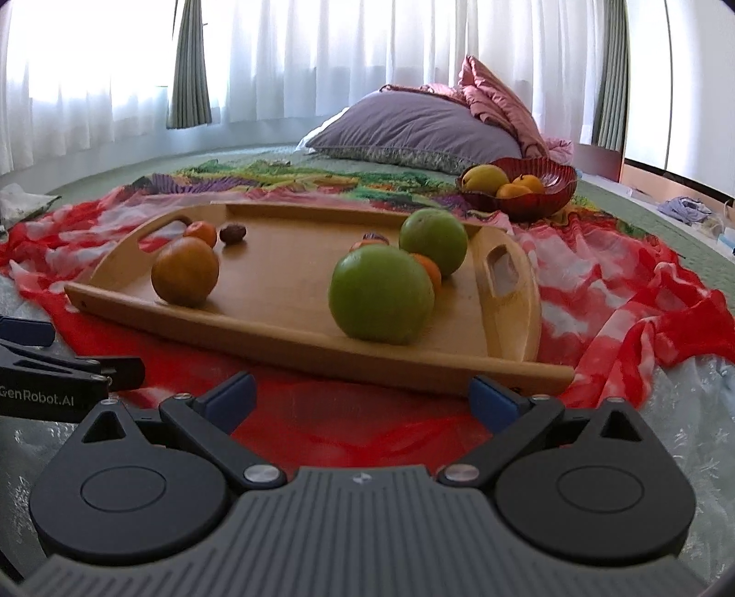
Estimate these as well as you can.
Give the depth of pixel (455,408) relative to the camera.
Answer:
approx. 6.5 in
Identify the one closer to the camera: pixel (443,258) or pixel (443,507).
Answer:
pixel (443,507)
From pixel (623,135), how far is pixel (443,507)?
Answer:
approx. 75.0 in
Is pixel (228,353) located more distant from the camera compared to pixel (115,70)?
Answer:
no
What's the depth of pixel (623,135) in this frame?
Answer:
approx. 47.2 in
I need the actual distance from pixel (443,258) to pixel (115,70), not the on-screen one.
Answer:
approx. 67.1 in
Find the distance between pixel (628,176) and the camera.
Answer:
approx. 47.6 in
